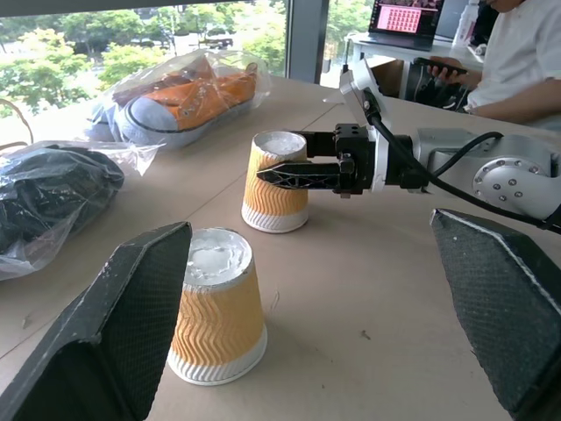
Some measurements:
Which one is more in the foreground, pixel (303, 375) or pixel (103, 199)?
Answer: Pixel (303, 375)
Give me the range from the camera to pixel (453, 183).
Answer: Approx. 28.3 cm
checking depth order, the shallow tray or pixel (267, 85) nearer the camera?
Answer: No shallow tray in this image
